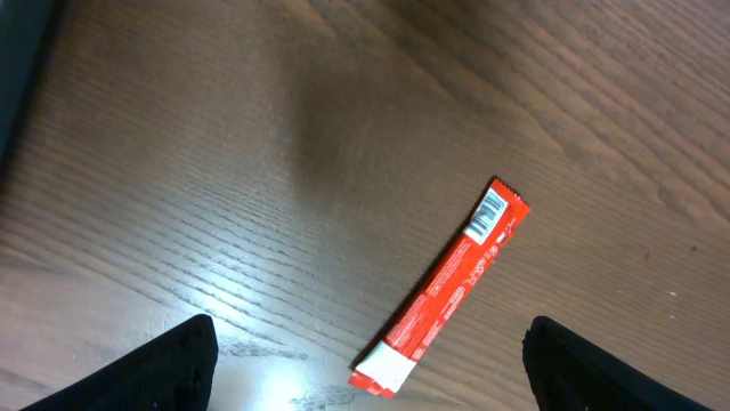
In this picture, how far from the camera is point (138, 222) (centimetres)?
20.8 cm from the camera.
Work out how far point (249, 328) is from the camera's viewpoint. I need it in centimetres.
22.4 cm, roughly.
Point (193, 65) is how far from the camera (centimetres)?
It's 20.2 cm away.
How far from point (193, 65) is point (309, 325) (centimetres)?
Roughly 16.5 cm.
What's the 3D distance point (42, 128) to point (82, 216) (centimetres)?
Around 5.0 cm.
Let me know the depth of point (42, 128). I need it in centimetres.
Looks like 19.5 cm.
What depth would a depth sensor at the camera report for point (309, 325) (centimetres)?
It's 23.0 cm away.
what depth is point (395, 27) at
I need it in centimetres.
Somewhere near 21.6 cm.
